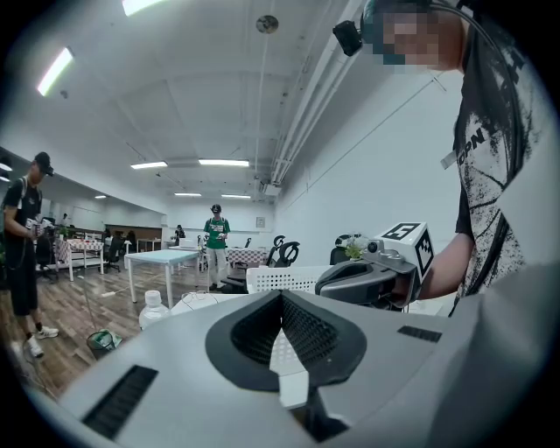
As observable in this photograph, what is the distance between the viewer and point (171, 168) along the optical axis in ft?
12.11

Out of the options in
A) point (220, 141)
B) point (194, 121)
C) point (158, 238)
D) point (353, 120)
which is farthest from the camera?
point (158, 238)

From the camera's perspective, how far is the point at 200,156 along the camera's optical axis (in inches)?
139.83

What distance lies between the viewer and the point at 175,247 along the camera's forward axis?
3138 mm

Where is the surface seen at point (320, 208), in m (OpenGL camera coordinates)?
(0.696, 0.286, -2.205)

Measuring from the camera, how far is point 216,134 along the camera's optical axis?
2790 mm

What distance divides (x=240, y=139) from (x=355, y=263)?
387.2 centimetres

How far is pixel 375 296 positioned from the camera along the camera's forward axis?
0.14 meters

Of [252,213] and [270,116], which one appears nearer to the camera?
[270,116]

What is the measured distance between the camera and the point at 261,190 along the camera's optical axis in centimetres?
532.8

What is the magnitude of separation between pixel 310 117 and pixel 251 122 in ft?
5.67

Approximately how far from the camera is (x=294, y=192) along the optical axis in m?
3.64

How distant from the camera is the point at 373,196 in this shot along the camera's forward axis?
113.6 centimetres

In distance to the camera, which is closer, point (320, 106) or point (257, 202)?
point (320, 106)

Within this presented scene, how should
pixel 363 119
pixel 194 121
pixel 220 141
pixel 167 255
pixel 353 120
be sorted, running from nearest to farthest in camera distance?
pixel 363 119 < pixel 353 120 < pixel 167 255 < pixel 194 121 < pixel 220 141

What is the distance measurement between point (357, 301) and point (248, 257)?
12.726 feet

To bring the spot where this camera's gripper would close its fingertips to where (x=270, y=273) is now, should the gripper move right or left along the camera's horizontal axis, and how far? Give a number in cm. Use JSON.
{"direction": "left", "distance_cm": 4.1}

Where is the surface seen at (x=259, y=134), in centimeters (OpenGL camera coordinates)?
(-52.2, 231.3, -295.3)

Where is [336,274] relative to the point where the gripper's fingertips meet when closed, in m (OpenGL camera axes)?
(0.077, -0.021, -0.075)

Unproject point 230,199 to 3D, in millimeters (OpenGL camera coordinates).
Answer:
(-2251, 1198, -5757)

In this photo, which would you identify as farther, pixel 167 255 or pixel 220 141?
pixel 220 141

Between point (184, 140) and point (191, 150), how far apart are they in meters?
0.43

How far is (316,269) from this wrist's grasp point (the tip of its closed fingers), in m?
0.44

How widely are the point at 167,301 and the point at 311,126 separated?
11.830 ft

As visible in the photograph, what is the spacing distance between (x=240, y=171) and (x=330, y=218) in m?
3.96

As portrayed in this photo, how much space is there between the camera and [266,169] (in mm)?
4387

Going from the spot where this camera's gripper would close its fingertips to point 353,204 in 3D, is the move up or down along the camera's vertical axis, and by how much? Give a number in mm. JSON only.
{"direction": "up", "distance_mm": 299}
